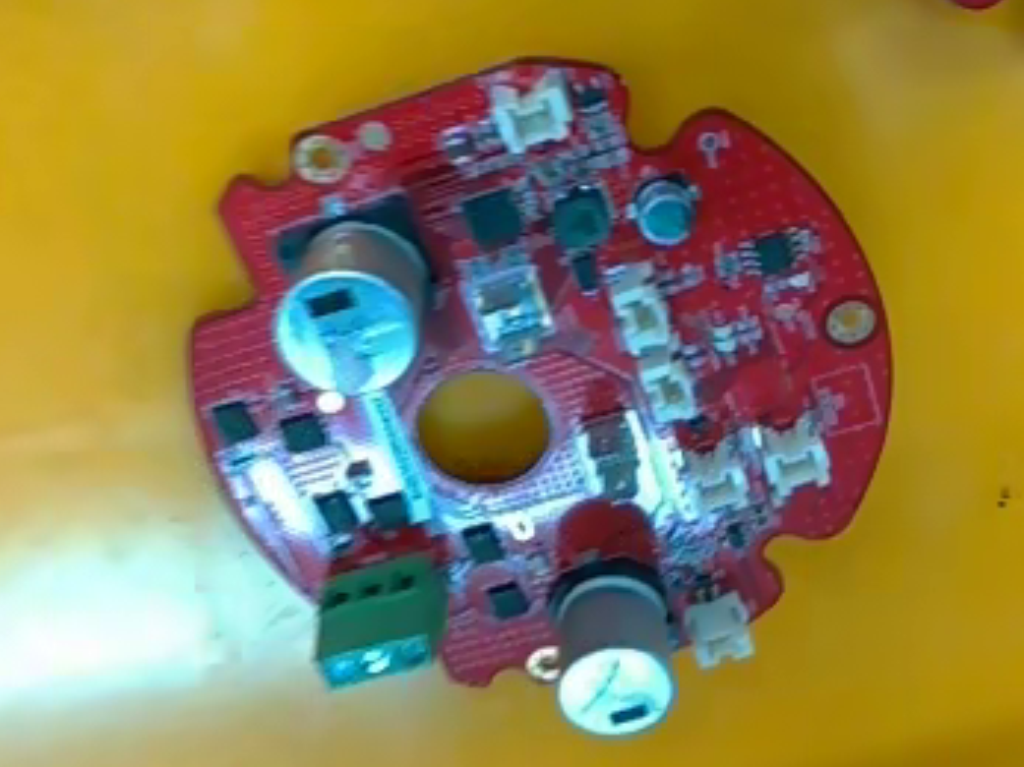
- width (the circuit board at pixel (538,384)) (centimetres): 9
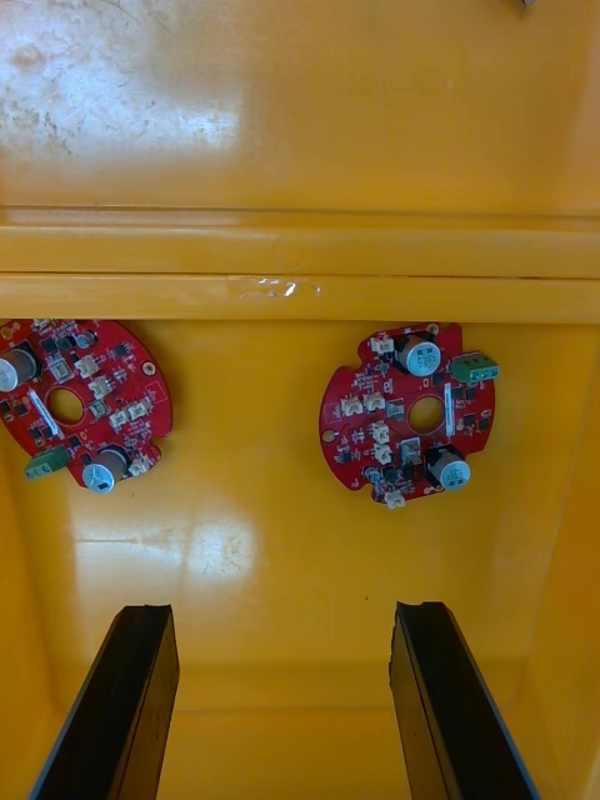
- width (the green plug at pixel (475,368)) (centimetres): 2
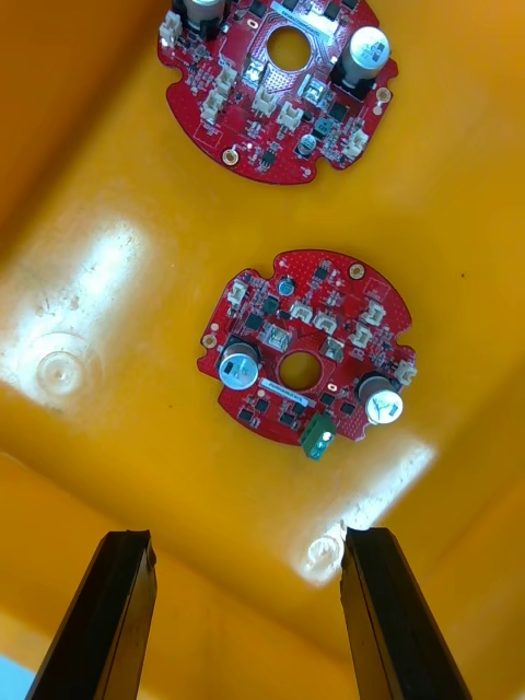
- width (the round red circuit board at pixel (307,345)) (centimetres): 9
